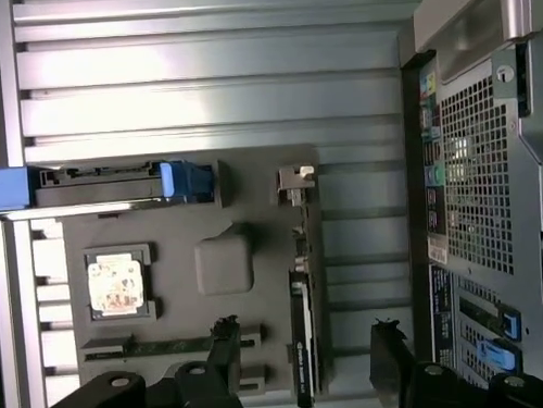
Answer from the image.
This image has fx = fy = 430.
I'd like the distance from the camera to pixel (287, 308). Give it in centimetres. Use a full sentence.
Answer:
The range from the camera to pixel (287, 308) is 36.7 centimetres.
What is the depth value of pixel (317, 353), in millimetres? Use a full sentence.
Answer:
Seen from the camera, pixel (317, 353) lies at a depth of 307 millimetres.
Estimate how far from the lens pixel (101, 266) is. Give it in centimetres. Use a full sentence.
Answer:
The camera sees pixel (101, 266) at a depth of 34.9 centimetres.
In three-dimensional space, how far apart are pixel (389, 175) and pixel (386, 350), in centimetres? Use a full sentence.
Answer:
Pixel (386, 350) lies at a distance from pixel (389, 175) of about 25.3 centimetres.
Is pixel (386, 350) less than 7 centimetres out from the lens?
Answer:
No
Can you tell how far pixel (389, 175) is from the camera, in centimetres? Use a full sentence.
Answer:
In camera coordinates, pixel (389, 175) has a depth of 36.5 centimetres.
